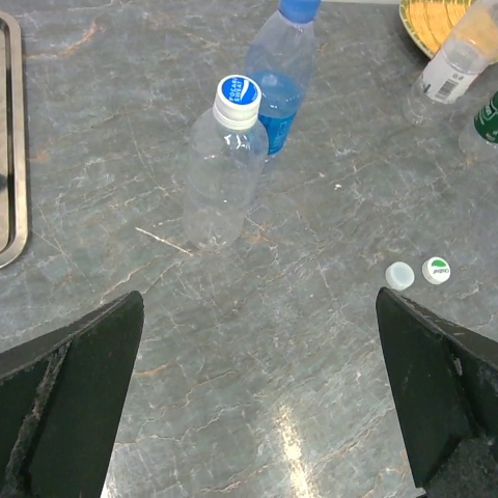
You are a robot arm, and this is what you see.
With respect to the image's vertical axis, is the blue-labelled bottle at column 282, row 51 displaced down or up from the cap at column 399, row 275?

up

which way should the gripper go, right or left, to give the blue-labelled bottle more room?

left

Is the cap at column 399, row 275 located left of the jaws in this frame?

Nope

